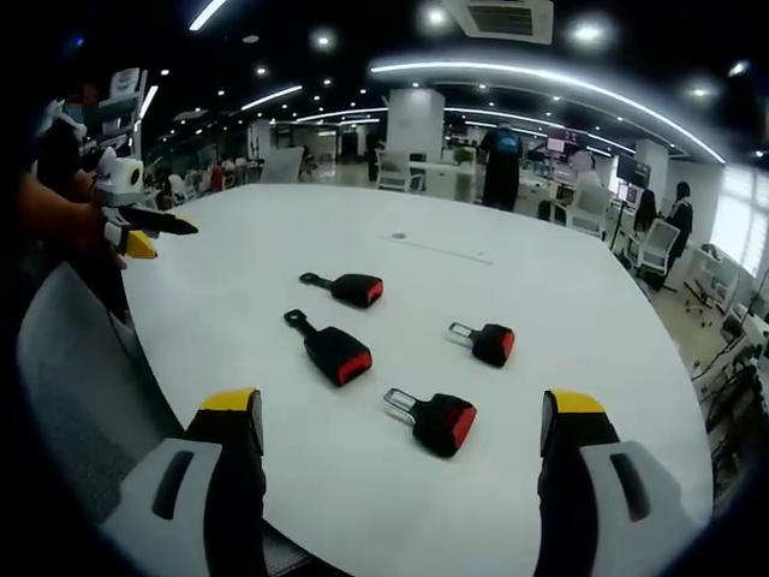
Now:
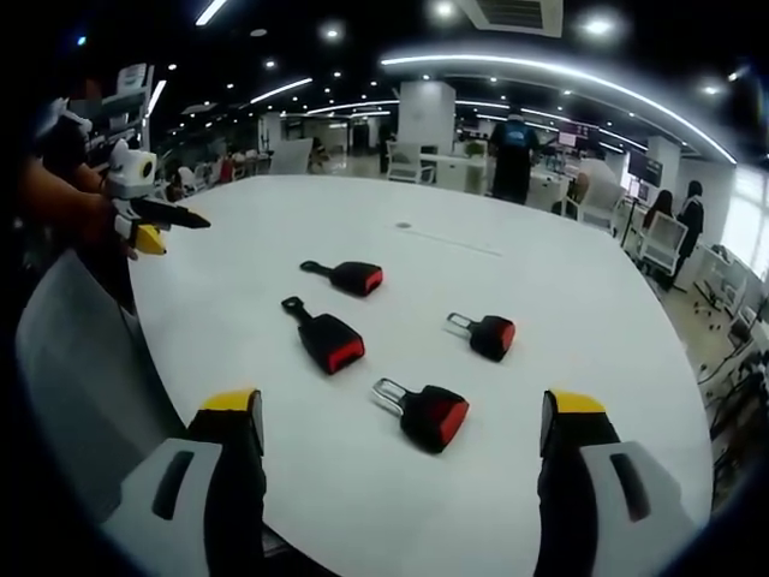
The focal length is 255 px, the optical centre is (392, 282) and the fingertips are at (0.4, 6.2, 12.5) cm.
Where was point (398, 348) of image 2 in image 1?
[403, 358]
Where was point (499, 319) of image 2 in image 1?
[498, 327]
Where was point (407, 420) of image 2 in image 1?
[420, 428]
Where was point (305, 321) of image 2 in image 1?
[310, 334]
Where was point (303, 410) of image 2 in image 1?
[314, 421]
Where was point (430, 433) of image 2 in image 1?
[442, 439]
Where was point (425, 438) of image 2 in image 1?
[437, 443]
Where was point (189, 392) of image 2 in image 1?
[189, 401]
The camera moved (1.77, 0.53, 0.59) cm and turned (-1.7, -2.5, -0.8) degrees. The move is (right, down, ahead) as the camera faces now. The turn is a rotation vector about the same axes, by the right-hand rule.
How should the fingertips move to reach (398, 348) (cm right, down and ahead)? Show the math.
Same point in image 1: (403, 358)
Lens distortion: small
With the camera's turn undone = (403, 358) rotated by (1.7, 2.5, 0.8) degrees = (413, 350)
Shift in x = 413 − 398 = 15 px
Pixels from centre = 413 − 392 = 21 px
Depth = (focal length × move right − pixels from centre × move ahead) / shift = (255 × 1.77 − 21 × 0.59) / 15 = (451.35 − 12.39) / 15 = 438.96 / 15 = 29.3 cm
Right of the camera = (x − centre x) × depth / focal length = (398 − 392) × 29.3 / 255 = 0.7 cm
Down from the camera = (y − centre y) × depth / focal length = (348 − 282) × 29.3 / 255 = 7.6 cm
From the fingertips = (right, down, depth) − fingertips = (0.7, 7.6, 29.3) − (0.4, 6.2, 12.5) = (0.3, 1.4, 16.8) cm
Between the fingers? no
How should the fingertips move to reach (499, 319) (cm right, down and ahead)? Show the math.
Same point in image 1: (498, 327)
Lens distortion: too large to triangulate
Depth by eye ≈ 29.3 cm
Right of the camera ≈ 13.3 cm
Down from the camera ≈ 4.6 cm
From the fingertips = (right, down, depth) − fingertips = (13.3, 4.6, 29.3) − (0.4, 6.2, 12.5) = (12.9, -1.6, 16.8) cm
Between the fingers? no
